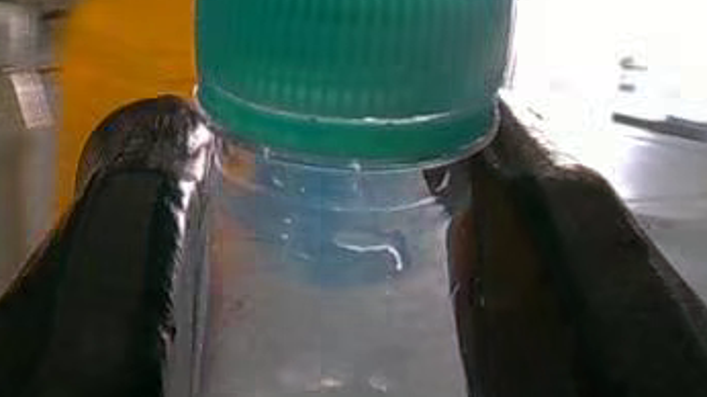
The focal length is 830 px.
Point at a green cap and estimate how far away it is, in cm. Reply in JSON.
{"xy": [352, 41], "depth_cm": 7.3}
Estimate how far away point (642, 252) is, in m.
0.066
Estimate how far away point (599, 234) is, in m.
0.068
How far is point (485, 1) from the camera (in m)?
0.075
